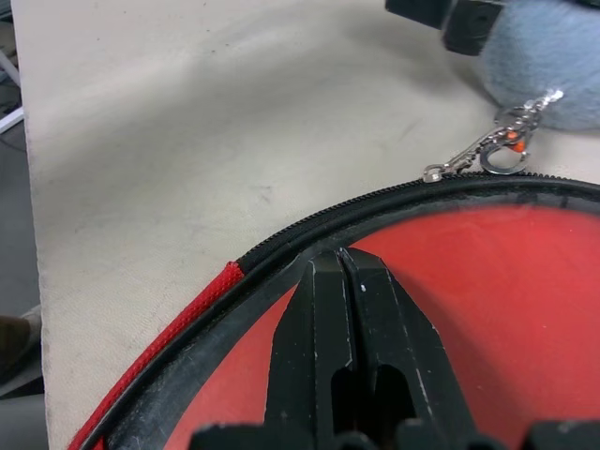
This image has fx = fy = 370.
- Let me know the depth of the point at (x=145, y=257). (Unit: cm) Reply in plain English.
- The z-distance from the camera to the point at (x=145, y=257) is 13.5 centimetres.
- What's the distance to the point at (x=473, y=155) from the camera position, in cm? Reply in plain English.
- The point at (x=473, y=155) lies at roughly 12.6 centimetres from the camera.
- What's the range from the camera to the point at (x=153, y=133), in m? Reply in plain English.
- Seen from the camera, the point at (x=153, y=133) lies at a depth of 0.173 metres.
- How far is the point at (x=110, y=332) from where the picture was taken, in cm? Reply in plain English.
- From the lens, the point at (x=110, y=332) is about 12.1 centimetres away.
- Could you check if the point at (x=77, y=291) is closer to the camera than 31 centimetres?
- Yes
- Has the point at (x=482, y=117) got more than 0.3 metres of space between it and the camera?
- No
